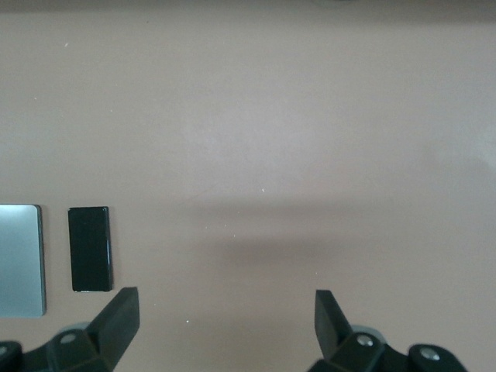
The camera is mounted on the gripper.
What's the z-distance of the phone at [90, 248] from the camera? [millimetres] Maybe 542mm.
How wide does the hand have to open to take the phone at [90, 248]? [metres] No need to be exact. 0.07m or so.
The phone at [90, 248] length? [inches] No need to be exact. Around 6in long.
